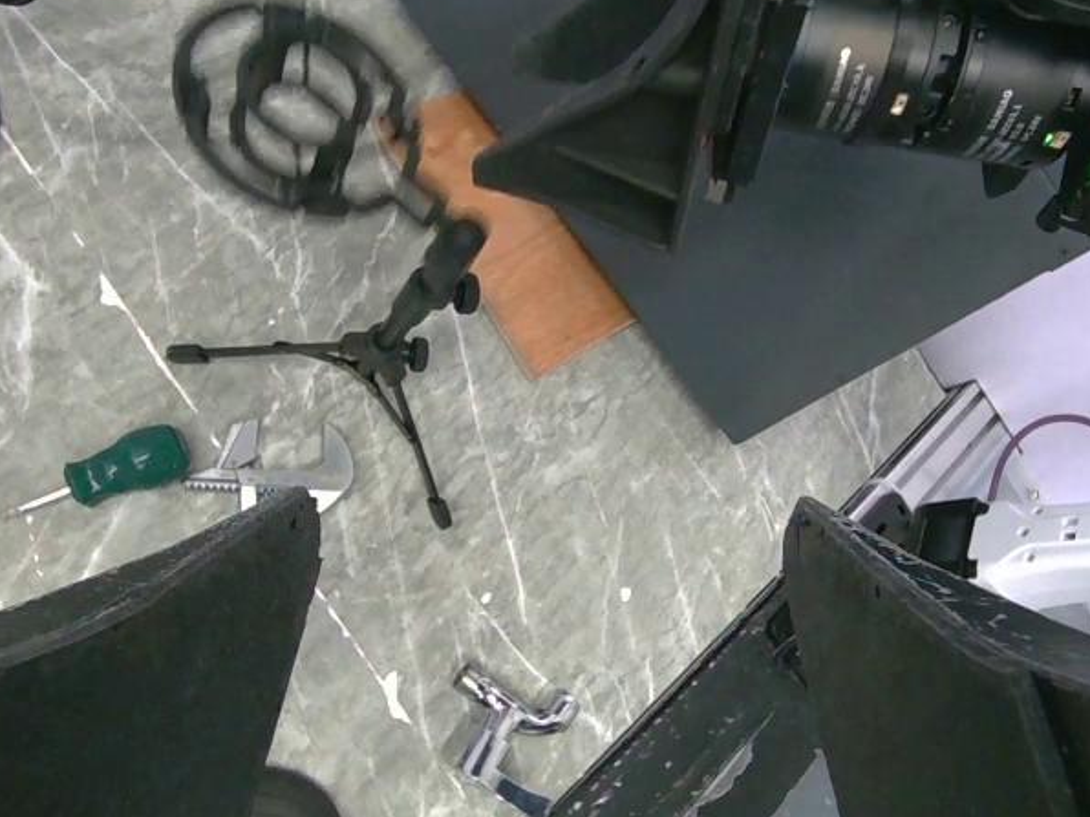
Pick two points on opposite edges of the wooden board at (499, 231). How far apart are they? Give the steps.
True span: about 20.4 cm
Endpoints: (423, 124), (583, 349)
Apparent span = sqrt((583 - 423)^2 + (349 - 124)^2) = 276 px
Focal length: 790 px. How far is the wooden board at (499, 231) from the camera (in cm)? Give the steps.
Distance from the camera = focal length * true span / apparent span = 790 * 20.4 / 276 = 58.4 cm
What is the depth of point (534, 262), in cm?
59.5
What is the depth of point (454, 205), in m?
0.579
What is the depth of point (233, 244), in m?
0.508
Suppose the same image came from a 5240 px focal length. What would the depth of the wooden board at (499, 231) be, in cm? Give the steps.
Distance from the camera = focal length * true span / apparent span = 5240 * 20.4 / 276 = 387.3 cm
